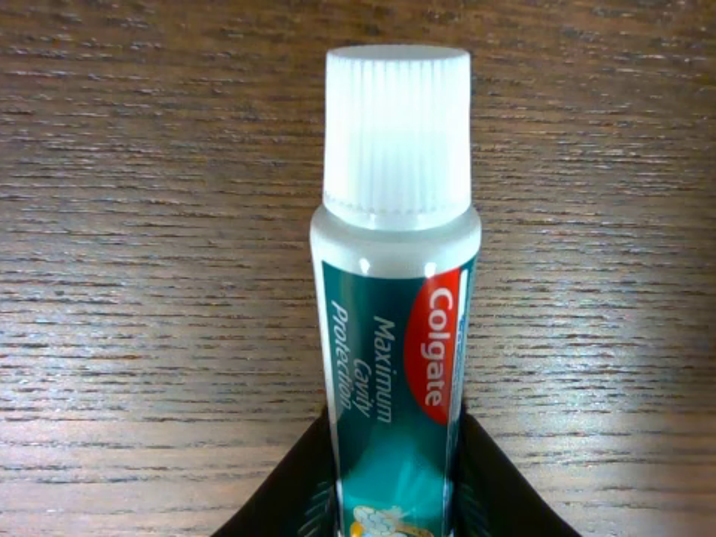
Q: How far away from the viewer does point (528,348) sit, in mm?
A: Somewhere near 85 millimeters.
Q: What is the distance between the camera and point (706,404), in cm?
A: It's about 8.9 centimeters away.
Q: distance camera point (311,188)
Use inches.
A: Somewhere near 2.9 inches.
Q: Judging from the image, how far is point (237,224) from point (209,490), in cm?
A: Around 6.2 centimeters.
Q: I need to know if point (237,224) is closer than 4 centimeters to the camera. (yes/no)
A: no
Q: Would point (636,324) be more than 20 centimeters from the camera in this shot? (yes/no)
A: no
